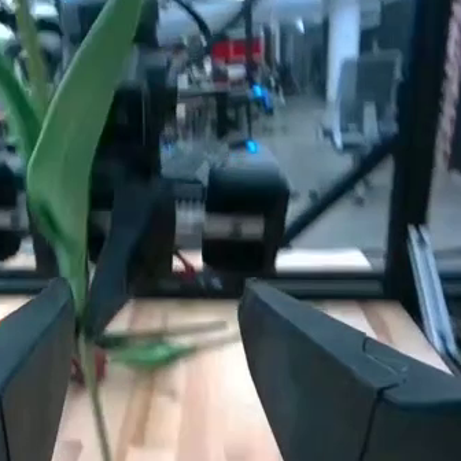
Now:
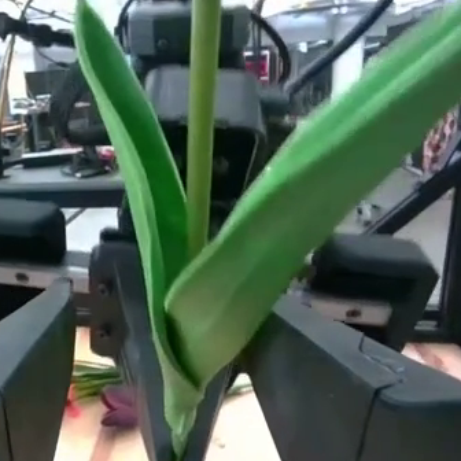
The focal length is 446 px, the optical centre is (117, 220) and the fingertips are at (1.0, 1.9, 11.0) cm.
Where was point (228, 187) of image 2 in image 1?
[132, 135]
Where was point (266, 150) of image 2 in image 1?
[150, 105]
